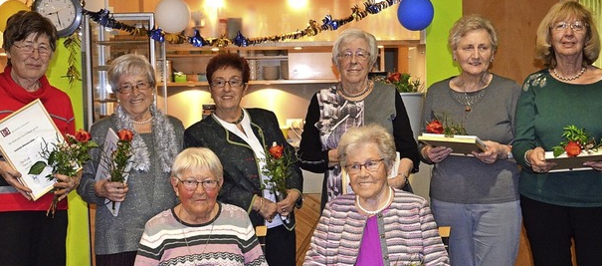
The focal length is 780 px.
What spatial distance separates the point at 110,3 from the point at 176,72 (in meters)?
2.32

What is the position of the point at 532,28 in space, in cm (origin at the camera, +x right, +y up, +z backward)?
(169, 76, -572)

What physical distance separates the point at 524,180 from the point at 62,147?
80.1 inches

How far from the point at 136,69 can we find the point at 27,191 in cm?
71

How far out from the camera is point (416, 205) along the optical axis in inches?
122

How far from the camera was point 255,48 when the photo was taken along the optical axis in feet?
29.5

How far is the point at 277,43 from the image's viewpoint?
8.79m

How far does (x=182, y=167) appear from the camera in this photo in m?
3.15

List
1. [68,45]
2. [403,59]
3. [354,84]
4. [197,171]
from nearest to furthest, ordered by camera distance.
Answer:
1. [197,171]
2. [354,84]
3. [68,45]
4. [403,59]

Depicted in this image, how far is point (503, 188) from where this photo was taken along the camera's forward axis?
359 centimetres

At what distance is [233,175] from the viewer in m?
3.61

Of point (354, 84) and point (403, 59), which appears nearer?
point (354, 84)

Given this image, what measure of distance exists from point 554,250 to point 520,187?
322 mm

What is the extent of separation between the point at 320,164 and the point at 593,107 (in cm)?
127

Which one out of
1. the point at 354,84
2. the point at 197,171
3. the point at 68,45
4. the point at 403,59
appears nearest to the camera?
the point at 197,171

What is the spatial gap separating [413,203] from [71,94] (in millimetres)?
3405

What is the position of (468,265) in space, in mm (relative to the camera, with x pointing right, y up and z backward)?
(771, -610, -3613)

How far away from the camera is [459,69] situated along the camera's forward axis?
592cm

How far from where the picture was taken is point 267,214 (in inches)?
142

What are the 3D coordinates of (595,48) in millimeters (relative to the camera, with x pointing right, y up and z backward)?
(1283, 368, -3417)

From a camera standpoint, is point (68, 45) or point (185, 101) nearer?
point (68, 45)

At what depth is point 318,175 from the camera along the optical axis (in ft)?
17.2

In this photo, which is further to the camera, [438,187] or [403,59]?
[403,59]
